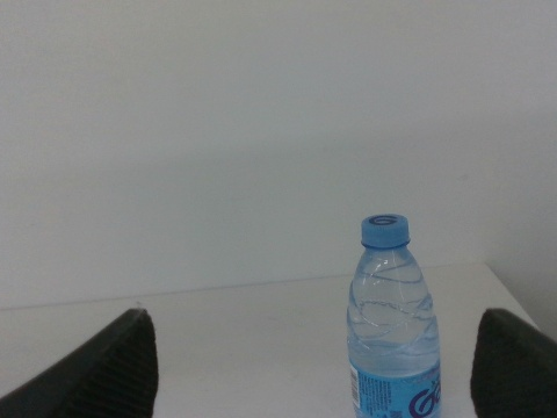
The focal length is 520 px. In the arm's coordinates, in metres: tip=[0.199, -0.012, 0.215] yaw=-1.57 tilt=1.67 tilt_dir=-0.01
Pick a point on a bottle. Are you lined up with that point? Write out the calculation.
Bottle: pixel (392, 321)
Where the gripper would land if lowered vertically: below the image
Error right in the image ≈ 0.051 m
Error up in the image ≈ 0.217 m
Image right, in the arm's axes = (cos(yaw), sin(yaw)) = (cos(-1.57), sin(-1.57)) = (0.001, -1.000)
Image up, in the arm's axes = (-sin(yaw), cos(yaw)) = (1.000, 0.001)
Move = error right × image right + error up × image up = 0.051 × (0.001, -1.000) + 0.217 × (1.000, 0.001) = (0.217, -0.051) m
Target = tip + move = (0.199, -0.012) + (0.217, -0.051) = (0.416, -0.063) m
Distance to move = √(0.217² + (-0.051)²) = 0.223 m
Lined up (within 0.02 m)? 0.223 ≥ 0.02, so no
